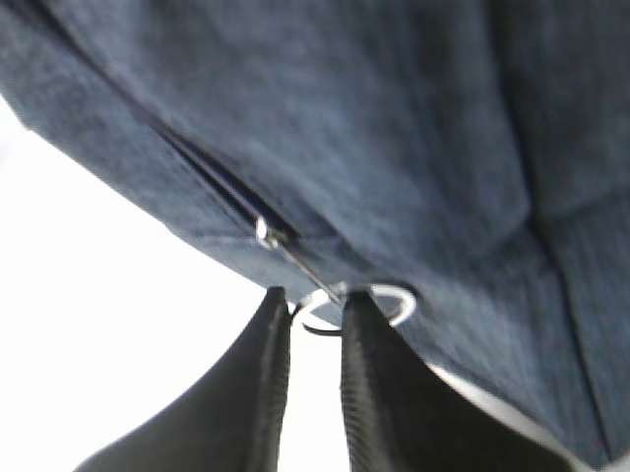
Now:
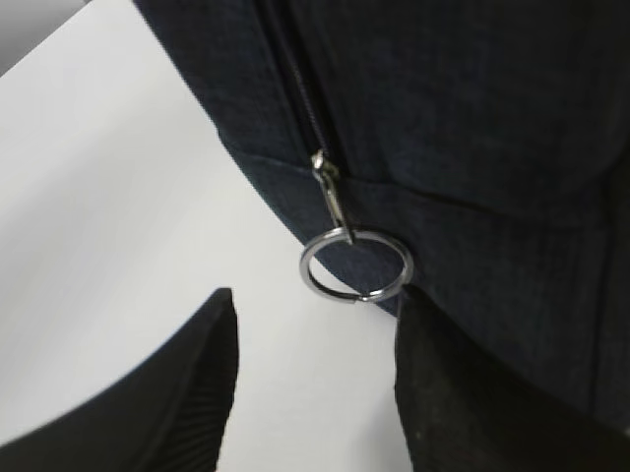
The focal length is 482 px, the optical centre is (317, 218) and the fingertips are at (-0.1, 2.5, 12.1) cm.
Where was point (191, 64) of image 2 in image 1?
[112, 175]
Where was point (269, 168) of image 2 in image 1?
[222, 246]
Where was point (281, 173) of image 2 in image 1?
[234, 248]
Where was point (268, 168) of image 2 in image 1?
[221, 246]
